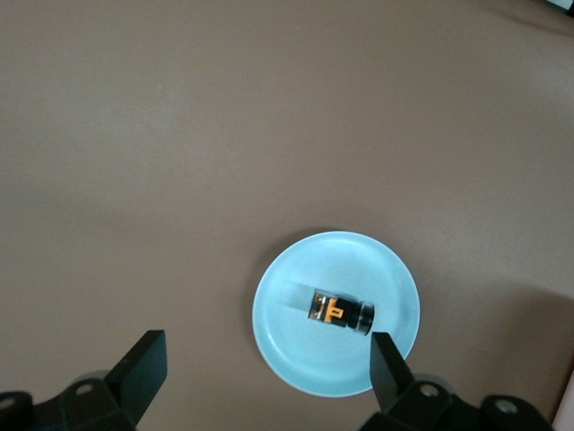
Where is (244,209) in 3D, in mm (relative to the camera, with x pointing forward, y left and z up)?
(391, 51, 11)

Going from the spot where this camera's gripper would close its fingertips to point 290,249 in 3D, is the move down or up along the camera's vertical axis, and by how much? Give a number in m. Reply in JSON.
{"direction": "up", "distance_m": 0.030}

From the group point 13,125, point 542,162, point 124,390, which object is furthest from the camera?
point 542,162

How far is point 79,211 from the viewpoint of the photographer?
0.381 meters

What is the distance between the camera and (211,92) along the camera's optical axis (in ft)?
1.255

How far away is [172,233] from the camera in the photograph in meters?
0.388

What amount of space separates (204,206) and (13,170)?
21.0cm

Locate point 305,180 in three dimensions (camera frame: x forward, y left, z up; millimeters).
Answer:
(394, -18, 44)

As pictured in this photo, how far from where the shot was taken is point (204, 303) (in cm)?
39.4

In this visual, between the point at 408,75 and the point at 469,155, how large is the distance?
0.383ft

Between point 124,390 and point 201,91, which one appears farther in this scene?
point 201,91

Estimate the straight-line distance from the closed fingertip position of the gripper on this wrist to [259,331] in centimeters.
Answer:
23.1

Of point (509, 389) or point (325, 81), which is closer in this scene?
point (325, 81)

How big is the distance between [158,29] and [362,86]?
23.4cm

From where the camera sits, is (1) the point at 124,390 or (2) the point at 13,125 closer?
(1) the point at 124,390

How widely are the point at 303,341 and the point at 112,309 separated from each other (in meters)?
0.219

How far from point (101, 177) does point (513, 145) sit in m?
0.473

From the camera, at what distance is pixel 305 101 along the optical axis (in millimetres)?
389

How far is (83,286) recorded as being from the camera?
38.5 cm

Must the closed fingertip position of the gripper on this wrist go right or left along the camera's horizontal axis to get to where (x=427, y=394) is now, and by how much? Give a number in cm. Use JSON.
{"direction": "right", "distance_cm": 5.1}

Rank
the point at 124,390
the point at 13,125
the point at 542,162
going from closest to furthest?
the point at 124,390
the point at 13,125
the point at 542,162

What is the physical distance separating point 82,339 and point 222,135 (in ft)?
0.914

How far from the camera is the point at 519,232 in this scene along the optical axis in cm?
41.2

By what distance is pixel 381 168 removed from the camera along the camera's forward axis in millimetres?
398

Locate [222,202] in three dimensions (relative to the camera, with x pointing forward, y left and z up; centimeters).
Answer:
(39.0, 7.5, 1.9)

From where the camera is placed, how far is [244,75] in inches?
15.11

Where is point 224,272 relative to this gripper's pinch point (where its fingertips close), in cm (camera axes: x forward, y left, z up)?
(23.0, 6.3, 0.2)
